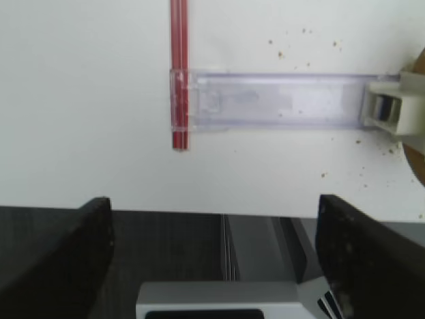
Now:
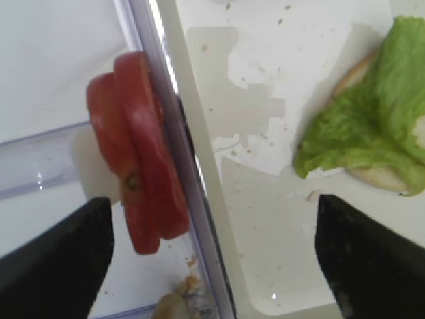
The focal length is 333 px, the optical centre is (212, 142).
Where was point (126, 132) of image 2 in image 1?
out of view
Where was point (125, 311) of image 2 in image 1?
[342, 77]
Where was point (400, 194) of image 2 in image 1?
out of view
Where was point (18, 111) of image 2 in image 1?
out of view
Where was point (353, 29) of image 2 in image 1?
out of view
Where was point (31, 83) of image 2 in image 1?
out of view
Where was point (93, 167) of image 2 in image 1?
out of view
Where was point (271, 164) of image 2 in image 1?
out of view
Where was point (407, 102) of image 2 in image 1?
out of view
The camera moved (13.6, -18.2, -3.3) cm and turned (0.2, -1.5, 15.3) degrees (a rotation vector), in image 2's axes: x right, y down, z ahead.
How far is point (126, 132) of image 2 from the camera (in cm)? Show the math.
Same point in image 1: out of view, so can't triangulate
Depth by eye ≈ 14.5 cm
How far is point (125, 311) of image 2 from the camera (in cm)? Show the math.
Same point in image 1: (342, 77)
Lens distortion: small
Corrected for the turn = (342, 77) rotated by (-0.2, 1.5, -15.3) degrees = (330, 44)
Shift in y = 44 - 311 = -267 px
Pixels from centre = 44 - 142 = -98 px
Depth = (focal length × move down - pixels from centre × move ahead) / shift = (333 × (-18.2) - (-98) × (-3.3)) / (-267) = (-6060.6 - 323.4) / (-267) = -6384 / (-267) = 23.9 cm
